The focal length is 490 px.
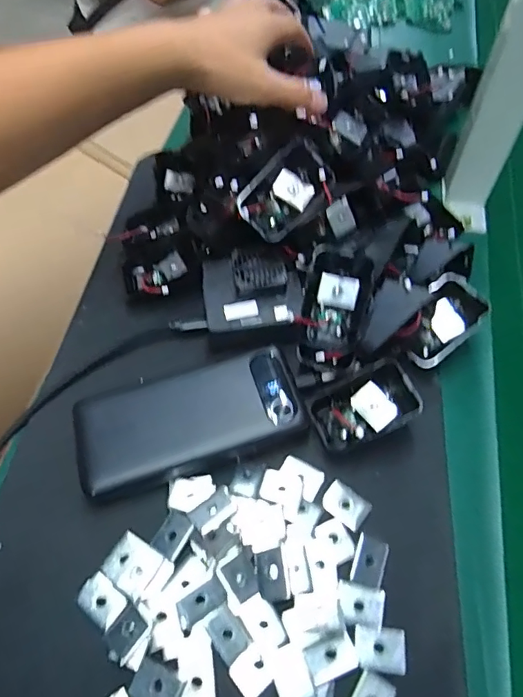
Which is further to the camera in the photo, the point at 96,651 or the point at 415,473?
the point at 415,473

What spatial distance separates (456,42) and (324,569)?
0.724 metres

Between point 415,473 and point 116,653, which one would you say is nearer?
point 116,653

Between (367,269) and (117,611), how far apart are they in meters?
0.271

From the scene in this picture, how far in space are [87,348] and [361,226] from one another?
0.239 m

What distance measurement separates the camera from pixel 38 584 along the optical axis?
1.004ft

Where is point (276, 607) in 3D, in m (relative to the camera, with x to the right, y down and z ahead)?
(0.009, 0.151, 0.286)

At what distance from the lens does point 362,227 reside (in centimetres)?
38.8

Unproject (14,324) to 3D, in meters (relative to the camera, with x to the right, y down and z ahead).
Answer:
(-0.271, -0.026, 0.540)

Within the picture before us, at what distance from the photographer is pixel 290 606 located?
0.939 ft

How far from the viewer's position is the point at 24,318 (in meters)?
0.543

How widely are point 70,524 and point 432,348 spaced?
289 millimetres

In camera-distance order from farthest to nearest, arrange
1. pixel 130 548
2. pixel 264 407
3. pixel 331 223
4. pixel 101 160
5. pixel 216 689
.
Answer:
pixel 101 160 > pixel 331 223 > pixel 264 407 > pixel 130 548 > pixel 216 689

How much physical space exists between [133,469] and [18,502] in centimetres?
8.6

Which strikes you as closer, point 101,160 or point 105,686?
point 105,686

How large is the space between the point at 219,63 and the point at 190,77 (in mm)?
23

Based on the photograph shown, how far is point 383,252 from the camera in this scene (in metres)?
0.379

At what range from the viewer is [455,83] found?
1.775ft

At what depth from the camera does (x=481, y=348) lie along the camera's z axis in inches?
14.99

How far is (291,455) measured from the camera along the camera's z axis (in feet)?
1.119

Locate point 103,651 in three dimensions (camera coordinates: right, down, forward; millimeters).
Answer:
(-90, 172, 279)

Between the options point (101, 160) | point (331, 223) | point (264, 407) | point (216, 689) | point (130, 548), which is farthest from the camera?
point (101, 160)

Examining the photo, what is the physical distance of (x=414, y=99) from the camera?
0.504 meters
